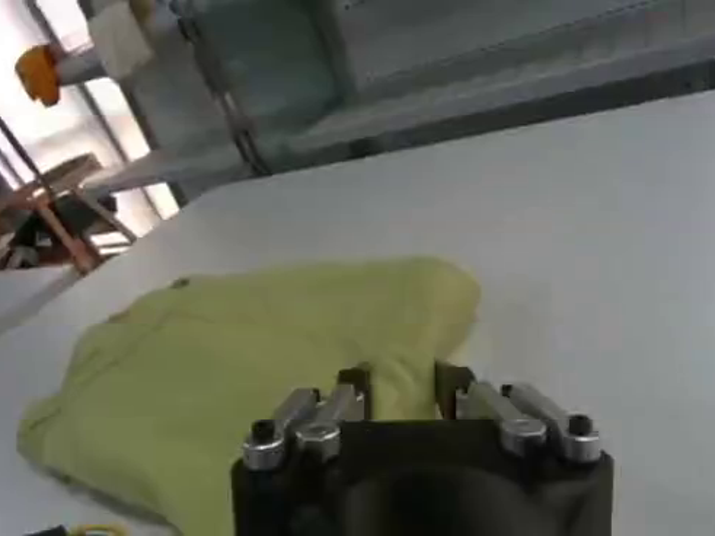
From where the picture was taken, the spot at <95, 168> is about 258 centimetres away.
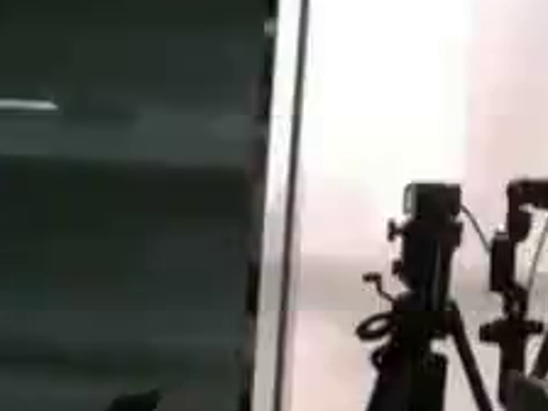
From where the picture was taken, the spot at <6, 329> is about 150 centimetres away.
